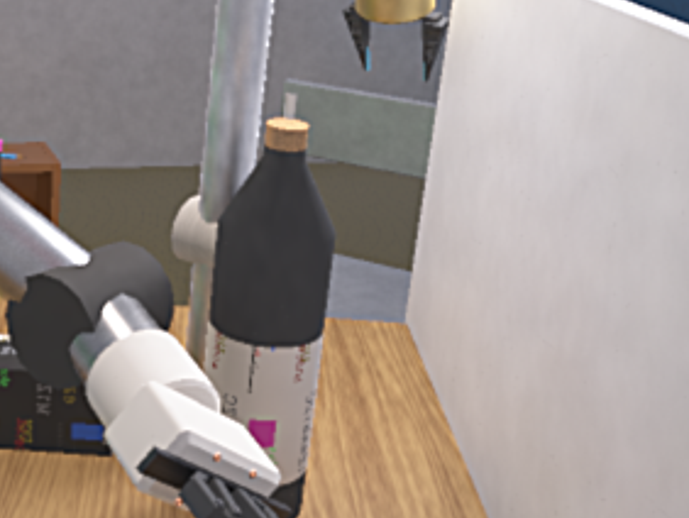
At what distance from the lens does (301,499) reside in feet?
2.882

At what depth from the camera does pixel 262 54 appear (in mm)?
856

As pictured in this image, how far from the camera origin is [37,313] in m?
0.716

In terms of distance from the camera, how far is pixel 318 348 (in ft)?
2.715

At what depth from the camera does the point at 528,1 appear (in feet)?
2.946

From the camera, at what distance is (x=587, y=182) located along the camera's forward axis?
75.0cm
